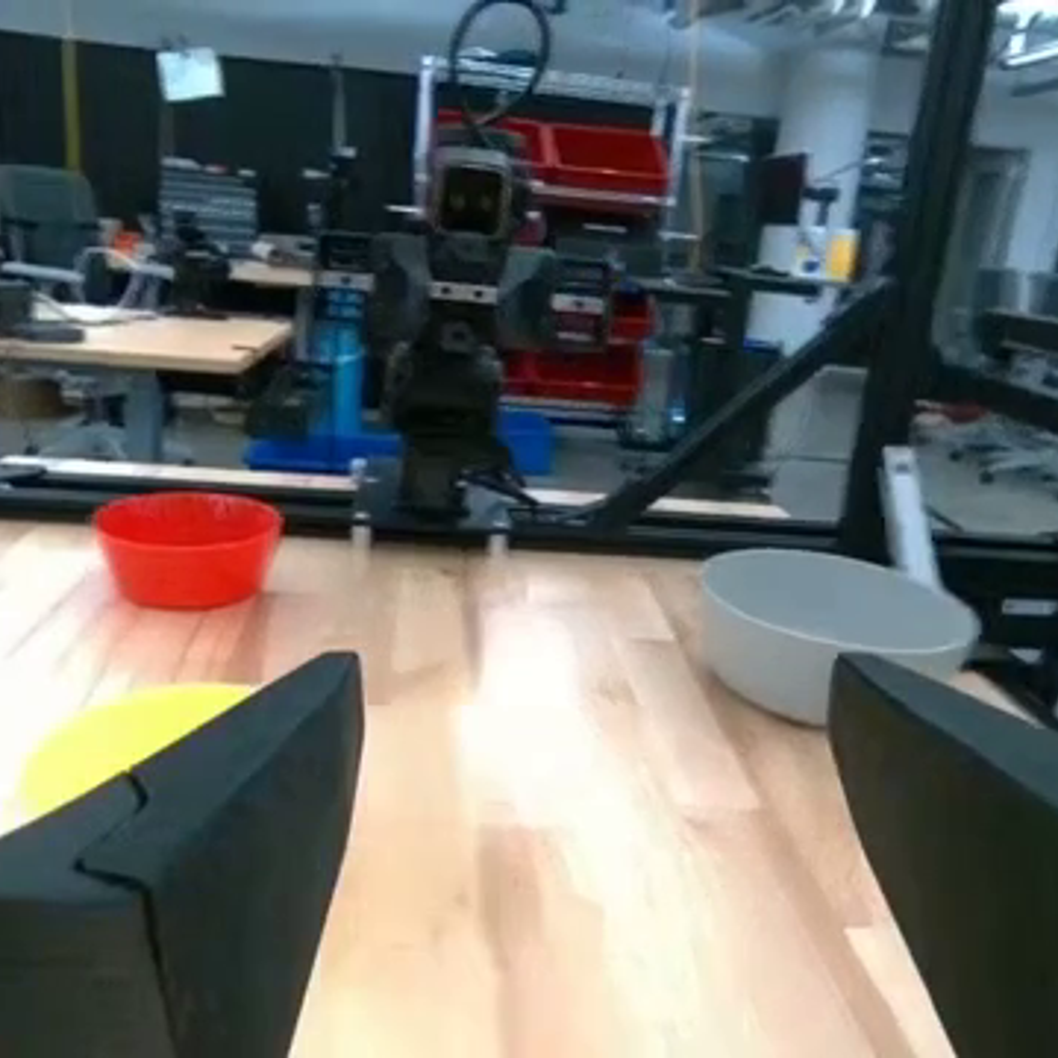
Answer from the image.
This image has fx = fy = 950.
- For my lab report, what is the width of the red bowl @ <198, 568>? Use cm.
= 10.2
- What is the true 3D distance from the yellow bowl @ <113, 736> to the red bowl @ <198, 568>? Use cm.
= 20.7
